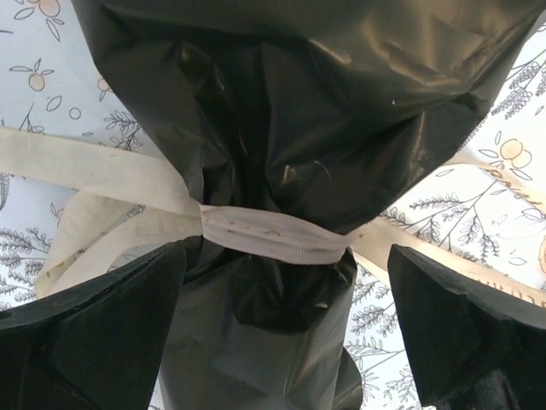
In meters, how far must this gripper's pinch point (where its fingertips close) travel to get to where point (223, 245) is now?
0.03

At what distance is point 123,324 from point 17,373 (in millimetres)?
38

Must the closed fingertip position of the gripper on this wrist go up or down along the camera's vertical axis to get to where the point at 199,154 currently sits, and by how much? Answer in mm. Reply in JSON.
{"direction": "up", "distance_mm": 40}

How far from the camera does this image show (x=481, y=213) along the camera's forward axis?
19.0cm

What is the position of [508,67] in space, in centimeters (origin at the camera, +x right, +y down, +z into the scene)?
(7.7, -4.5, 11.6)

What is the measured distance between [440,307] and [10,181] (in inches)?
9.01

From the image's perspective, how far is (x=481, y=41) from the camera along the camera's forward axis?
105mm

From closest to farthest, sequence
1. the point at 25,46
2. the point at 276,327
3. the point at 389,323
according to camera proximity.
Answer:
the point at 276,327 → the point at 25,46 → the point at 389,323

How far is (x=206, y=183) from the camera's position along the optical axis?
0.15m

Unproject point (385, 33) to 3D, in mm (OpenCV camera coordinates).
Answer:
(32, -48, 102)

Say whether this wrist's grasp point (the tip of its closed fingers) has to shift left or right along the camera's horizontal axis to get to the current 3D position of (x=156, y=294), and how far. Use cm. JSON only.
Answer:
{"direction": "left", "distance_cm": 4.4}

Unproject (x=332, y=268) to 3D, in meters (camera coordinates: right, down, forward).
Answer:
(0.024, 0.026, 0.147)

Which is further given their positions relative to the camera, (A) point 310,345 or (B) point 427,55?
(A) point 310,345

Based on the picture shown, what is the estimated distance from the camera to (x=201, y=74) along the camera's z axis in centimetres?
12.3

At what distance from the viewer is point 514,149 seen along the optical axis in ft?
0.58

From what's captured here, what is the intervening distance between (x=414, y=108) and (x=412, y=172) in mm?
23

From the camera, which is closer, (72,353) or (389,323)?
(72,353)

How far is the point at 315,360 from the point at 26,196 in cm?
18.4

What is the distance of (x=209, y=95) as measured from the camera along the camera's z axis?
12.7cm

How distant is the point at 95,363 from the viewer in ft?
0.28

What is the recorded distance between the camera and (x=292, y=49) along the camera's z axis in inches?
4.18

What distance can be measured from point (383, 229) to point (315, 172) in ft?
0.26

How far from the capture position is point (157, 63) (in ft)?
0.41

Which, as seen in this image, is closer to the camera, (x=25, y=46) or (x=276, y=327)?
(x=276, y=327)

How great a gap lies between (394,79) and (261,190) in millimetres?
62

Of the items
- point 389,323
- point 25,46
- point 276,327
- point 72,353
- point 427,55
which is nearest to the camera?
point 72,353

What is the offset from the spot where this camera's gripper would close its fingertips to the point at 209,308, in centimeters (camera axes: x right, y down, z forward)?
(-3.3, 2.5, 1.1)
